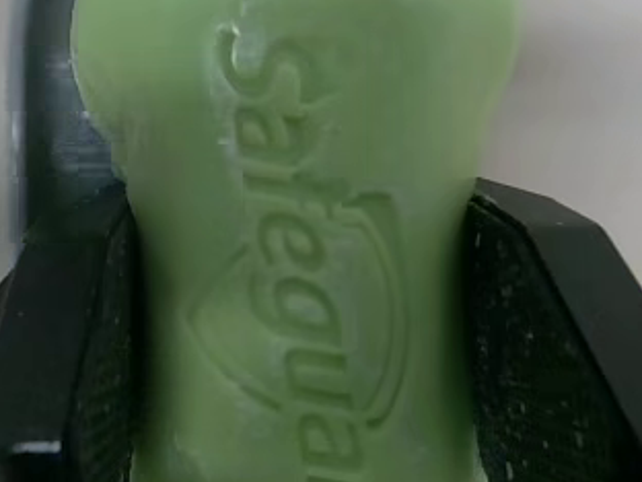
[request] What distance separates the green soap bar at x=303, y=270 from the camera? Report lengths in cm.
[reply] The z-distance from the camera to the green soap bar at x=303, y=270 is 8.0cm.
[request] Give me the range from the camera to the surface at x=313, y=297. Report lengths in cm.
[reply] The surface at x=313, y=297 has a depth from the camera of 8.0cm.
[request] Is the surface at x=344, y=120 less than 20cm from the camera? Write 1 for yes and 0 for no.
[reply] 1
